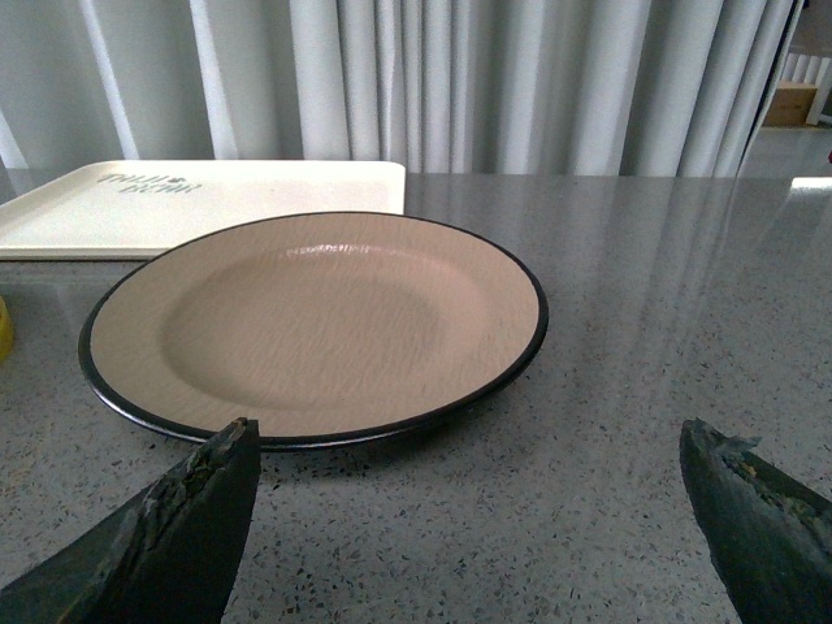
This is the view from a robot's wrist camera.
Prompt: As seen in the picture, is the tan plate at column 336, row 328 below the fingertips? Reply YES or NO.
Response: NO

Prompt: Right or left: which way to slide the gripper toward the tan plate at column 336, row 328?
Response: left

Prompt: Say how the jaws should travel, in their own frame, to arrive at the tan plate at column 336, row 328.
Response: left by 54 mm, down by 83 mm, forward by 177 mm

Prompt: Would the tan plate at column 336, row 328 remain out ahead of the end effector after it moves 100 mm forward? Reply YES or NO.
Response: YES

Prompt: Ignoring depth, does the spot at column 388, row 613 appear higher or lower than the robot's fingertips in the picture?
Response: lower

